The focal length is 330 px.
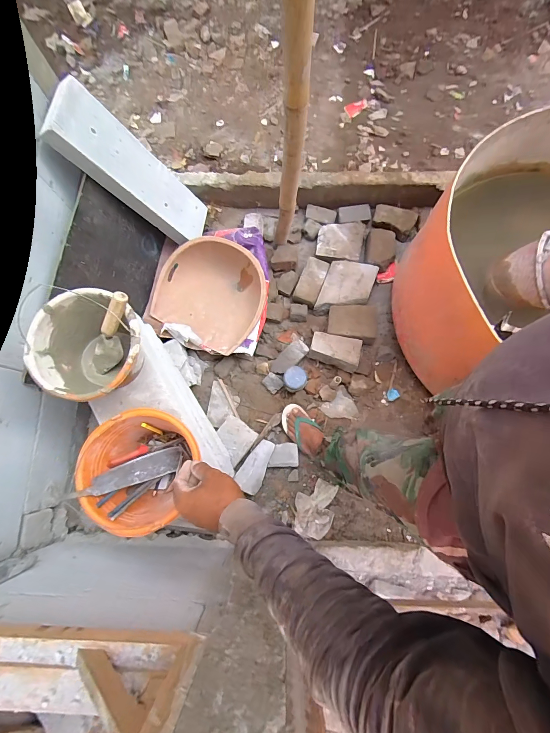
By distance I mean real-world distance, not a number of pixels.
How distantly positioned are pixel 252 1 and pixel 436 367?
248.9 cm

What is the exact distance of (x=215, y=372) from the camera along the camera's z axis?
1.409 meters

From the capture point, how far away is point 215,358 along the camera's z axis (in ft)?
4.589

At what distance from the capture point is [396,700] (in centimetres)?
24.3

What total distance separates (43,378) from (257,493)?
80.7cm

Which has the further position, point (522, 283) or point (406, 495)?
point (522, 283)

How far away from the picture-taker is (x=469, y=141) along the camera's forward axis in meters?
1.898

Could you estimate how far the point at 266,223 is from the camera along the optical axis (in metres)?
1.590

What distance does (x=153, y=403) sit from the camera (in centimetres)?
89.1

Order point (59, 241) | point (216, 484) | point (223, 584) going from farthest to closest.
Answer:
1. point (59, 241)
2. point (223, 584)
3. point (216, 484)

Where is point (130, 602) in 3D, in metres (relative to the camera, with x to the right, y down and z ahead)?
(-0.316, 0.517, 0.719)

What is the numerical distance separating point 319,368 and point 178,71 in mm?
1991

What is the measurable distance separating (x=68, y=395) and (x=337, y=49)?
2.527m

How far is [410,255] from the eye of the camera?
3.938 ft

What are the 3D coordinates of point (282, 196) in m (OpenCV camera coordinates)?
(0.026, -0.607, 1.174)

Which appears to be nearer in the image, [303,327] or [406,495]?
[406,495]

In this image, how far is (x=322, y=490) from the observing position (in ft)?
4.090

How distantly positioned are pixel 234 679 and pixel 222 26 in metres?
2.924

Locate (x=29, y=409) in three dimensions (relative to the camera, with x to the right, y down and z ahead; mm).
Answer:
(-739, 129, 992)

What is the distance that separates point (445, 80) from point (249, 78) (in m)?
1.198

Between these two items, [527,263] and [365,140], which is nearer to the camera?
[527,263]

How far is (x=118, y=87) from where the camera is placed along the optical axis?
1954 mm

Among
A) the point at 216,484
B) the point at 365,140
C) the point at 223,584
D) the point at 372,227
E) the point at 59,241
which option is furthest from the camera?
the point at 365,140
